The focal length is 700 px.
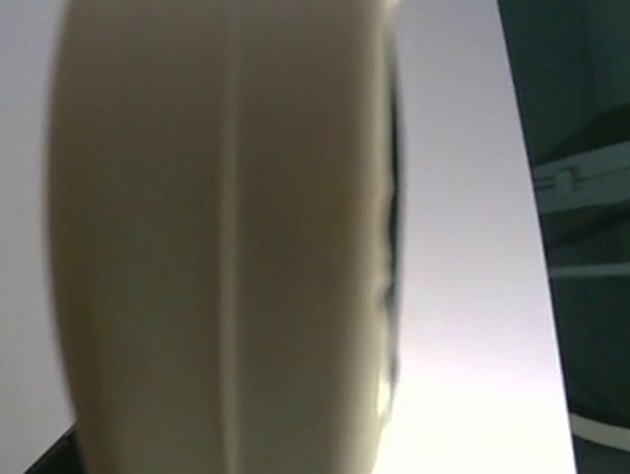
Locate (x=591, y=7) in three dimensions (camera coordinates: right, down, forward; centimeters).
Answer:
(117.6, -96.7, 320.3)

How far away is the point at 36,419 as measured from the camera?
0.696 metres

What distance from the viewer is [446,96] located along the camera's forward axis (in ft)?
2.931

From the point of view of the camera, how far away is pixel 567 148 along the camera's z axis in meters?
3.206

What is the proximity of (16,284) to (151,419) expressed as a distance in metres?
0.704

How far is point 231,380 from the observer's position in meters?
0.066

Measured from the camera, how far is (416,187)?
86.7 cm

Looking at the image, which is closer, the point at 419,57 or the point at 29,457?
the point at 29,457

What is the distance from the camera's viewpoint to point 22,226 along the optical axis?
0.713m

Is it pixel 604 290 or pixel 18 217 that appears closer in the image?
pixel 18 217

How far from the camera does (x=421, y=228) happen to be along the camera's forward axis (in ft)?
2.837

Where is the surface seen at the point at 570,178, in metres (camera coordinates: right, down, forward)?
(1.041, -0.230, 2.988)

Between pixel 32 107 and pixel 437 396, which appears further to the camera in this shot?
pixel 437 396

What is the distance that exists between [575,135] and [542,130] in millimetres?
169

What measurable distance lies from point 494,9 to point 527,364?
0.450 m

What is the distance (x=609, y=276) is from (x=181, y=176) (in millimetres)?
3281

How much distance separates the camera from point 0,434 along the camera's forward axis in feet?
2.231

